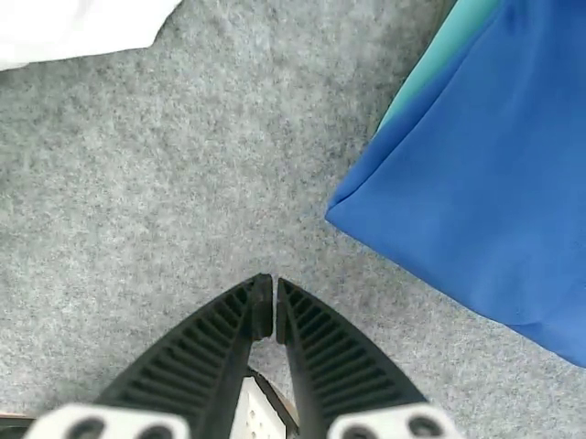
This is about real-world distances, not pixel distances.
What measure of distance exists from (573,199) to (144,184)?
205 millimetres

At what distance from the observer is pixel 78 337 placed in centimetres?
25.8

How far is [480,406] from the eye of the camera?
0.928 ft

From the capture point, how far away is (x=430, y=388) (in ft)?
0.907

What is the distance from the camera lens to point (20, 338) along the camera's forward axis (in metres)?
0.258

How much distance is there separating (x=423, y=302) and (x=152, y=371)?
0.199m

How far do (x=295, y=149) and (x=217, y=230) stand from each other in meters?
0.065

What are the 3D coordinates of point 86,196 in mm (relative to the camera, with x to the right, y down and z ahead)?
(-118, -13, 228)

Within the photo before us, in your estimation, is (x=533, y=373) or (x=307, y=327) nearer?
(x=307, y=327)

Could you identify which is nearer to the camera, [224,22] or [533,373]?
[224,22]

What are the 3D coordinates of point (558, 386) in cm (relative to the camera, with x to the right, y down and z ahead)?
(17.3, 11.3, 27.9)

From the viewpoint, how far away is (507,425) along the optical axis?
289 mm

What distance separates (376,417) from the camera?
75 mm

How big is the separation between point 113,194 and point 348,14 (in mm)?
155

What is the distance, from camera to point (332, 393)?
8.6 centimetres

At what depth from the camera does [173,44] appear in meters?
0.204
